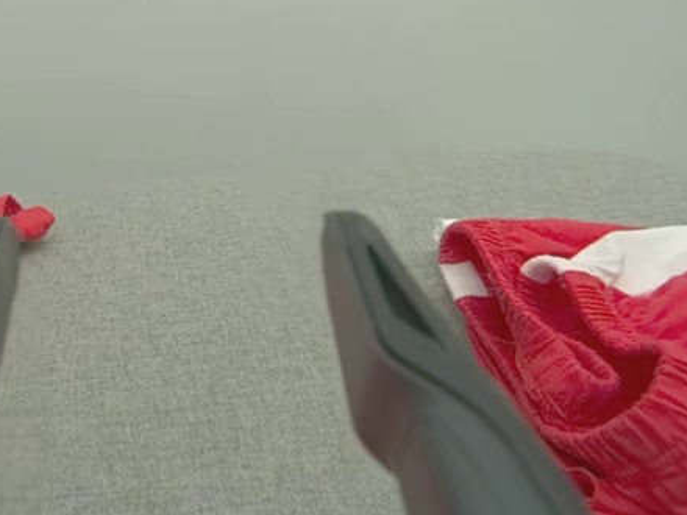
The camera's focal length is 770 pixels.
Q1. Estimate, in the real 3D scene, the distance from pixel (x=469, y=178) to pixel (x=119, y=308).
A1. 23 centimeters

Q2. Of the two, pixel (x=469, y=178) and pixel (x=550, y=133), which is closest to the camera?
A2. pixel (x=469, y=178)

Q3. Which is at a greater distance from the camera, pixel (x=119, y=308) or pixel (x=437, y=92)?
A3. pixel (x=437, y=92)

